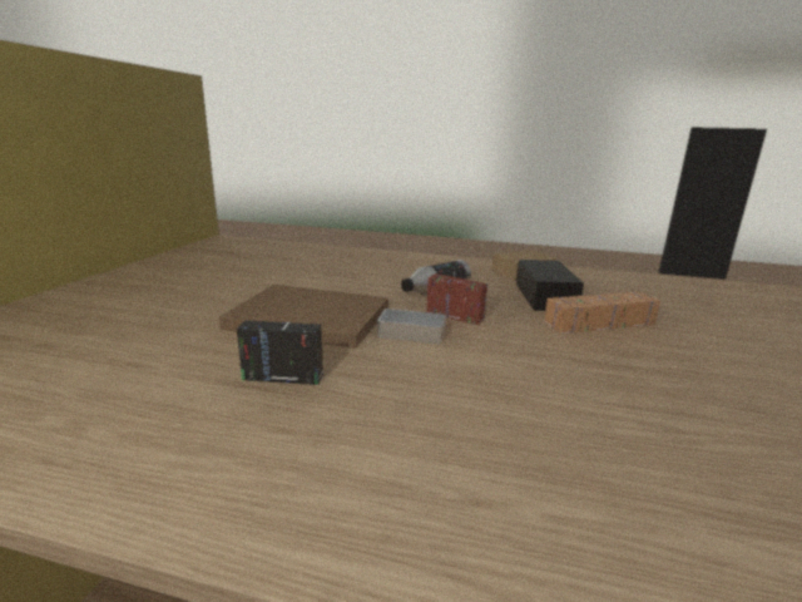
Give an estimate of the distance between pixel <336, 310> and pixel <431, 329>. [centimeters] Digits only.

19.1

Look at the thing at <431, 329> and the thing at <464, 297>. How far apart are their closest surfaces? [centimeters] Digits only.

5.8

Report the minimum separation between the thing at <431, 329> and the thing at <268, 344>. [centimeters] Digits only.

15.9

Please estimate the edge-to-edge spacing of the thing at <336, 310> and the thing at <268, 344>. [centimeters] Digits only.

9.9

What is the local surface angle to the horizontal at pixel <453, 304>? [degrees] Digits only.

90

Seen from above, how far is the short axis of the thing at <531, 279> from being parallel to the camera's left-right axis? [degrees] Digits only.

1

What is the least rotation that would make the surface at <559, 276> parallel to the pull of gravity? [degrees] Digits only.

89

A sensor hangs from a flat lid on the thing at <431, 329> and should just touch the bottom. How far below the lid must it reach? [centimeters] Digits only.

2.9

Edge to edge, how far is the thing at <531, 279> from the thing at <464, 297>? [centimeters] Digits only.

12.7

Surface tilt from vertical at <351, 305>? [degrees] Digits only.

90

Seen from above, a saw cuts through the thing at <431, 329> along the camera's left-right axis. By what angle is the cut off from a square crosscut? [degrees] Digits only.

79

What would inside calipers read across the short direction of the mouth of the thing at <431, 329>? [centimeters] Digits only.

5.9

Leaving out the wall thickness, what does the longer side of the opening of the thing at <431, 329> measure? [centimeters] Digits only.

11.0

